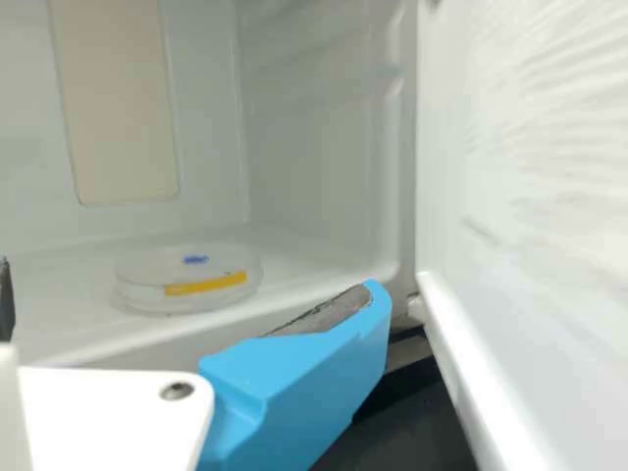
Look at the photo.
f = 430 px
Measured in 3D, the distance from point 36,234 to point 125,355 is 0.272 m.
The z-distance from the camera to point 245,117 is 0.510 m.
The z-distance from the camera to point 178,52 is 0.471 m.
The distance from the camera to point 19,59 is 0.396 m.
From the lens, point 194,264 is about 0.416 m away.
